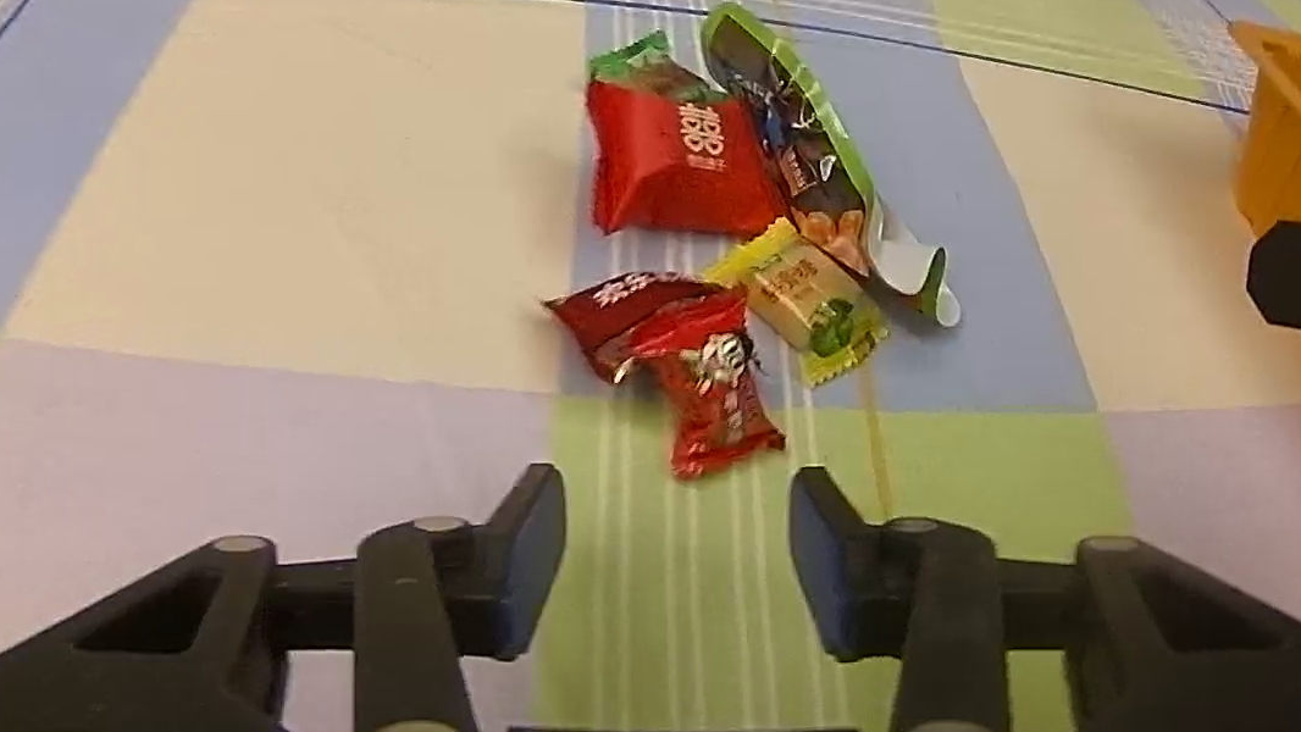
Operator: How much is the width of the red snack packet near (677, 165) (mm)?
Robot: 34mm
